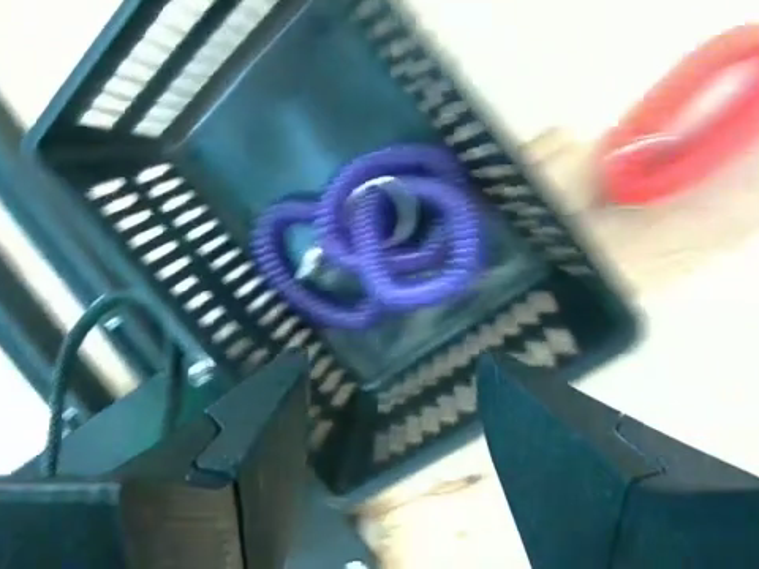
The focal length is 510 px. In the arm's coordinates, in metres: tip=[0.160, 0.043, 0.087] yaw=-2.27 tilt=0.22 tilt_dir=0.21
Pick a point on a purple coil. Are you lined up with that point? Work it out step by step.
Purple coil: at (415, 275)
Where the gripper would land: (406, 309)
Offset right in the picture ≈ 0.001 m
Offset up in the picture ≈ 0.009 m
Picture right, in the arm's axes = (cos(yaw), sin(yaw)) = (cos(-2.27), sin(-2.27)) = (-0.644, -0.765)
Picture up, in the arm's axes = (-sin(yaw), cos(yaw)) = (0.765, -0.644)
Move = offset right * picture right + offset up * picture up = 0.001 * (-0.644, -0.765) + 0.009 * (0.765, -0.644) = (0.006, -0.007) m
Target = tip + move = (0.160, 0.043) + (0.006, -0.007) = (0.166, 0.036) m
Length of the move = sqrt(0.006^2 + (-0.007)^2) = 0.009 m
Lined up (within 0.02 m)? 0.009 < 0.02, so yes
